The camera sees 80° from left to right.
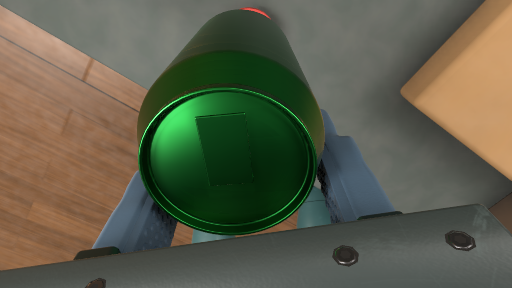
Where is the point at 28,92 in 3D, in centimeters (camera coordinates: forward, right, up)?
(117.3, -87.7, 19.8)

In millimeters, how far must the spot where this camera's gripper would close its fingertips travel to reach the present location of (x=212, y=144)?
66

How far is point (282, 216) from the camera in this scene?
0.101 m

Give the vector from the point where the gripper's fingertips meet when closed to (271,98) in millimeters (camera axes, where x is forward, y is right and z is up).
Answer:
(-74, 9, 9)

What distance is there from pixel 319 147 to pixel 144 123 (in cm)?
5.4

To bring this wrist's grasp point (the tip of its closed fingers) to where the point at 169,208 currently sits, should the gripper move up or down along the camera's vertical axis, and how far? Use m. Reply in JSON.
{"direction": "down", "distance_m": 0.024}

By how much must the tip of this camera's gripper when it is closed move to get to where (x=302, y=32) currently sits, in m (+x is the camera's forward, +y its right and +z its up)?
(0.203, 0.059, 0.128)

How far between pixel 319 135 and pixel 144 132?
0.052m

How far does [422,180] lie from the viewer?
0.465 metres

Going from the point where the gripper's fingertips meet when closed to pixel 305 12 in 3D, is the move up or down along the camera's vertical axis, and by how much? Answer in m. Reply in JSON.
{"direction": "up", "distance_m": 0.146}

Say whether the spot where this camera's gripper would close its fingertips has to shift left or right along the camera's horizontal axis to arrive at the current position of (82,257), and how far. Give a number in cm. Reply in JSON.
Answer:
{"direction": "left", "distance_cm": 4.3}

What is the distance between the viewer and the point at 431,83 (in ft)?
1.122

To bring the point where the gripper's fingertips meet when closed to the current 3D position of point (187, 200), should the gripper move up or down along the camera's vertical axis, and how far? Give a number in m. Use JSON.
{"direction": "down", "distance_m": 0.021}

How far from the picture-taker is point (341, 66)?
37.6 cm

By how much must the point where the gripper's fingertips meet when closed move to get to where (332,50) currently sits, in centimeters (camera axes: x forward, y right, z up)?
(21.3, 9.7, 11.0)

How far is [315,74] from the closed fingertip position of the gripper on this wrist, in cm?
25.6

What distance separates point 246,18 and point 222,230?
0.099 metres

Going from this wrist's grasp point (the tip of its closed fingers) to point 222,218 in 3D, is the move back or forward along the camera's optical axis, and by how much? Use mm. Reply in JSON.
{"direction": "back", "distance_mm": 49}

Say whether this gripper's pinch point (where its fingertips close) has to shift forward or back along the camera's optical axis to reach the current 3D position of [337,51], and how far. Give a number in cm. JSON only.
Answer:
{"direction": "forward", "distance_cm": 21.4}

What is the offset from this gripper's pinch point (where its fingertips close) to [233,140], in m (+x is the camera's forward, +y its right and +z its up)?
(-0.066, -0.002, -0.002)
